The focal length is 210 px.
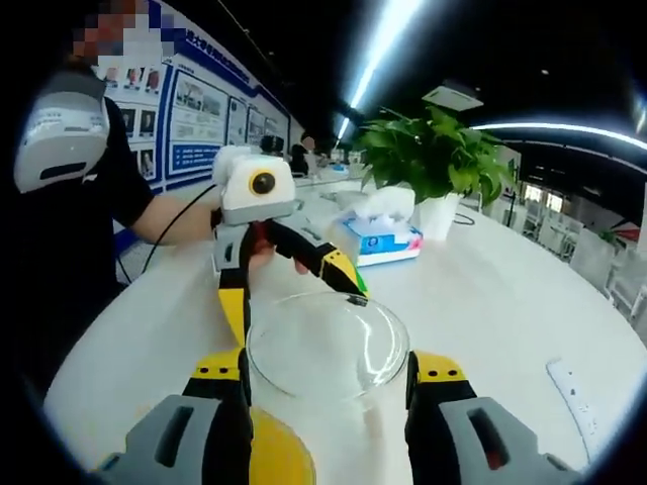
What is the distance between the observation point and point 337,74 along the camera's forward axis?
3096 mm

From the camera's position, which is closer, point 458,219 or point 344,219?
point 344,219

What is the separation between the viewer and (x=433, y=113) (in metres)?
0.35

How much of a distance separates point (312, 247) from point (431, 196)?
306 mm

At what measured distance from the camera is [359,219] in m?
0.36

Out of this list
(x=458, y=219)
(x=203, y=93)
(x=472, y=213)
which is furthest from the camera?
(x=203, y=93)

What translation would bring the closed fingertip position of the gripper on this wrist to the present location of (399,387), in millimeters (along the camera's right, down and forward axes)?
(44, 60, 17)

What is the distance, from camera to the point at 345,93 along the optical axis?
4002 millimetres

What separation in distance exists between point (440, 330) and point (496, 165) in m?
0.35

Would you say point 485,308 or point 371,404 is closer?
point 371,404

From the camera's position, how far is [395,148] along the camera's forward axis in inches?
14.88

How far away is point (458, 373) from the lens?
2.84 inches

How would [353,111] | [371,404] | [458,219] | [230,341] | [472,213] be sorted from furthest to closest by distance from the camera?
[353,111], [472,213], [458,219], [230,341], [371,404]

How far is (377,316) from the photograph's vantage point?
0.15 metres

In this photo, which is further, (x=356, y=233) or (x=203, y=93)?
(x=203, y=93)

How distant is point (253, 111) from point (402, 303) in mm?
4048

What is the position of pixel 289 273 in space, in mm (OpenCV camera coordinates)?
(-63, 36, 308)

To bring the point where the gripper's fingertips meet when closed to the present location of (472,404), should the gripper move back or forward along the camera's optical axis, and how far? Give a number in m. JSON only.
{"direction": "back", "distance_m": 0.080}

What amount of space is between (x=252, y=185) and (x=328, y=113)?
6255 millimetres

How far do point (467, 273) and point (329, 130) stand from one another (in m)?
6.38

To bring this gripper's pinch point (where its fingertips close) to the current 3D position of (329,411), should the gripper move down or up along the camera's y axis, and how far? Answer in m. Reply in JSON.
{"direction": "down", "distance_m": 0.065}

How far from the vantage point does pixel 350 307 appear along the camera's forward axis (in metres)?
0.16

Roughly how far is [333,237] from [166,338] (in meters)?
0.31

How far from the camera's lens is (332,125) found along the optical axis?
553.0 centimetres

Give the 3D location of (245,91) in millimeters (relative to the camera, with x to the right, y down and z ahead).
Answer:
(-1404, -2514, 2525)

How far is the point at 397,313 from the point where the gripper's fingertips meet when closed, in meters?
0.13

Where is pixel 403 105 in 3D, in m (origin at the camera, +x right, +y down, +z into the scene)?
(1.605, -3.247, 3.878)
